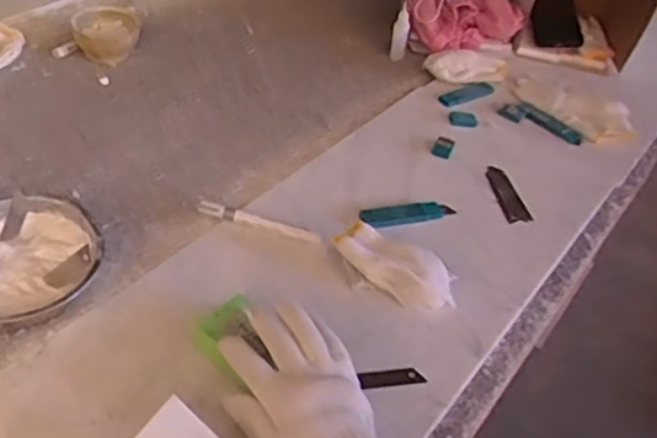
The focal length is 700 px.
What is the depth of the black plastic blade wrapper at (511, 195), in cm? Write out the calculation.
Opposite edges: (488, 166), (521, 222)
True size ≈ 8.3 cm
Size in the image = √((521 − 488)² + (222 − 166)²) = 65 px
Distance = focal length × true size / size in the image = 700 × 8.3 / 65 = 89.4 cm
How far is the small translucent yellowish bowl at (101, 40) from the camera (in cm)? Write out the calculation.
Opposite edges: (70, 24), (141, 24)
True size ≈ 10.9 cm
Size in the image = 141 − 70 = 71 px
Distance = focal length × true size / size in the image = 700 × 10.9 / 71 = 107.5 cm
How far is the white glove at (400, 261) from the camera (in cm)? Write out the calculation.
Opposite edges: (345, 231), (454, 305)
True size ≈ 14.0 cm
Size in the image = √((454 − 345)² + (305 − 231)²) = 132 px
Distance = focal length × true size / size in the image = 700 × 14.0 / 132 = 74.2 cm
